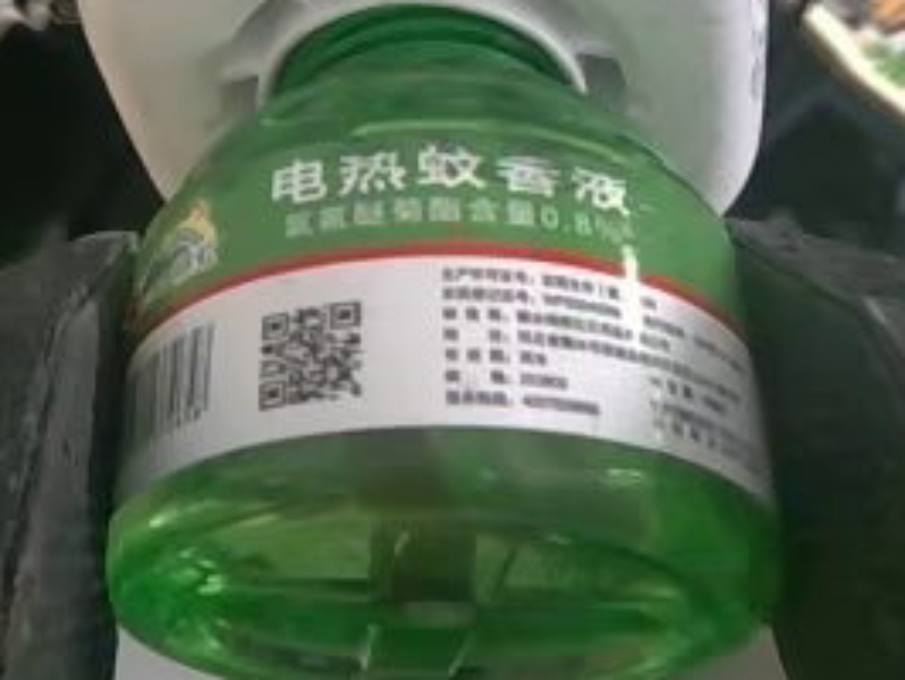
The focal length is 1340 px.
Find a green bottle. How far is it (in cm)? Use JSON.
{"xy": [443, 464], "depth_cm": 6.9}
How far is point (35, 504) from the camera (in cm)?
6.5
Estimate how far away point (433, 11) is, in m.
0.10
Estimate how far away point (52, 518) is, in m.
0.07
